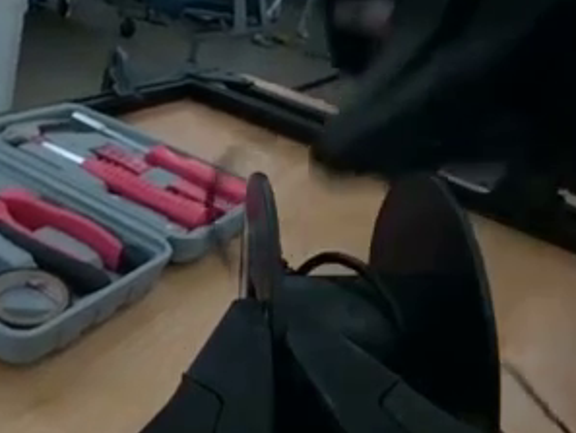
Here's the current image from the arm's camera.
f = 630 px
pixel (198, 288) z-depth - 37.2 cm.
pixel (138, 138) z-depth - 49.6 cm.
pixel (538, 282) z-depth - 51.2 cm.
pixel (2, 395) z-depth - 25.7 cm.
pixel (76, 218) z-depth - 35.8 cm.
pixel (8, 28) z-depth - 230.7 cm.
